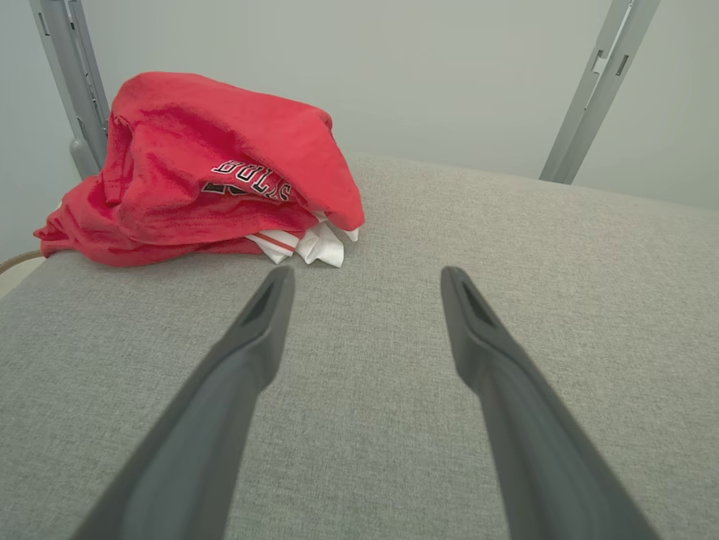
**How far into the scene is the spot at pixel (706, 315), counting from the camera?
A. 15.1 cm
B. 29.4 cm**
B

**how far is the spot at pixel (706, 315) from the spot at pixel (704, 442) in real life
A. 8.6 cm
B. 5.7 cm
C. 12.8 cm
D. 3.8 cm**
C

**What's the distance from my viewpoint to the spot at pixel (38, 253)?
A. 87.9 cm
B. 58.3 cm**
B

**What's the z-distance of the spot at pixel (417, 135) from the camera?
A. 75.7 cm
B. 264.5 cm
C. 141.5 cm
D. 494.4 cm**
A

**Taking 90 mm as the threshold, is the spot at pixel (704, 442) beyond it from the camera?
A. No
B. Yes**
B

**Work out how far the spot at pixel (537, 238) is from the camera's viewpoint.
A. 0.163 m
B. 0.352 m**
B

